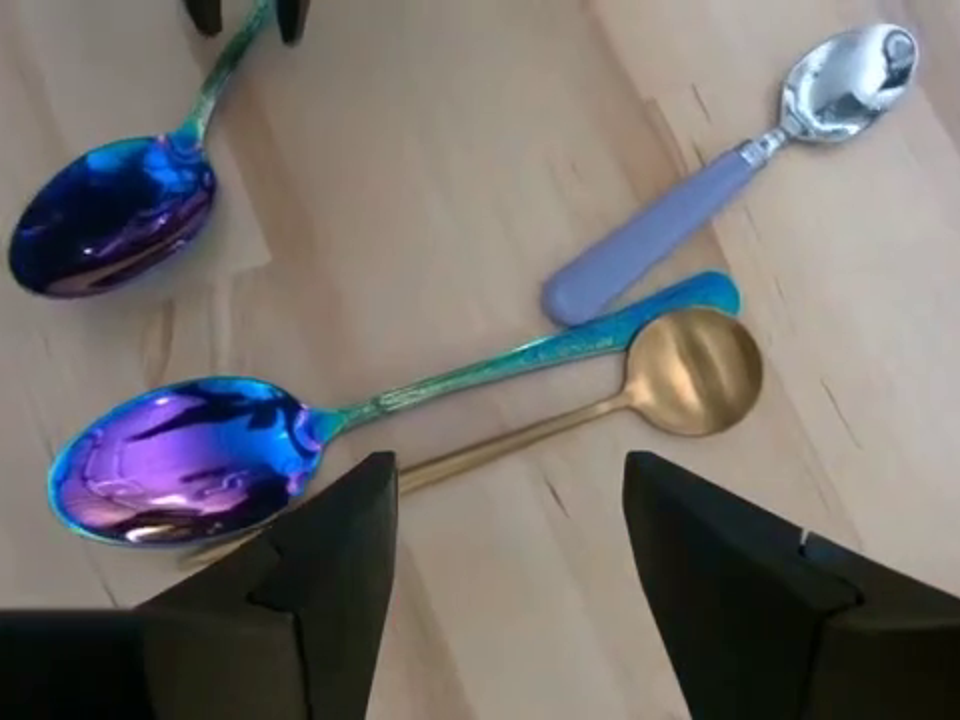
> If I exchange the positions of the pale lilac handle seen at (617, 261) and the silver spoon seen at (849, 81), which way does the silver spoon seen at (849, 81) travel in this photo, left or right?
left
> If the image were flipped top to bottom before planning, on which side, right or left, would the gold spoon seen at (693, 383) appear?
right
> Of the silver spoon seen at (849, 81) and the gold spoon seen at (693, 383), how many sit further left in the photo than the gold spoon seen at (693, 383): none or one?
none
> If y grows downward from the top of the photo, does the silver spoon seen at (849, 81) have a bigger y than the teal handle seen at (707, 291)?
no
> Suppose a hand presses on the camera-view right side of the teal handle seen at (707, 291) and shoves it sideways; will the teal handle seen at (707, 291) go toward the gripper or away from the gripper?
toward the gripper
